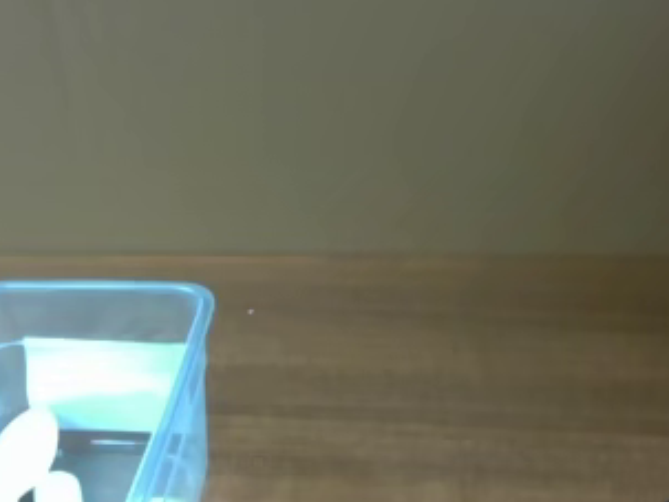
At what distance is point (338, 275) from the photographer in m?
0.603

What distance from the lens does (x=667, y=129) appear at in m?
0.592

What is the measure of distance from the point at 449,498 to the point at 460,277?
0.851 ft

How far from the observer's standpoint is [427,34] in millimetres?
556

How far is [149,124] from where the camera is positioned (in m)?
0.590

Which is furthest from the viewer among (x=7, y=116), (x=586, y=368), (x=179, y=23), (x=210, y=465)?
(x=7, y=116)

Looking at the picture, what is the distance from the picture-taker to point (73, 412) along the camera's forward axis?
38.9cm

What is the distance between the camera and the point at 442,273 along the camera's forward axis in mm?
608

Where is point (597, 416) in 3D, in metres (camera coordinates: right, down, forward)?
(0.156, 0.099, 0.430)

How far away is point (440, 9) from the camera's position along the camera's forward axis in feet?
1.793

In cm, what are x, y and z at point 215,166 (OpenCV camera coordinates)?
(-10.2, -7.1, 60.9)

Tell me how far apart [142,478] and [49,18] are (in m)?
0.426

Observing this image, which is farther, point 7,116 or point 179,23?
point 7,116

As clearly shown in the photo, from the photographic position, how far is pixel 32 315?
371mm

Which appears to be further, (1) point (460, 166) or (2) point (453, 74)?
(1) point (460, 166)

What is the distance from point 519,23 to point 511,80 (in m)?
0.044

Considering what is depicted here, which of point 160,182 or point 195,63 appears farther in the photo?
point 160,182

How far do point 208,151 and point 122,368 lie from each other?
0.266 m

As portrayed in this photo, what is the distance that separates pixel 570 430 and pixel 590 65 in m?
0.295

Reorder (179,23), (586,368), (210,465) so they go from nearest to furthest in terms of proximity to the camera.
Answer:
(210,465) < (586,368) < (179,23)

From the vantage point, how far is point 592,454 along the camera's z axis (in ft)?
1.308

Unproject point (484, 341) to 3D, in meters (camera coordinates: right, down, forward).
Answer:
(0.105, 0.064, 0.507)

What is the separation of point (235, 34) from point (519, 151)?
0.819 ft
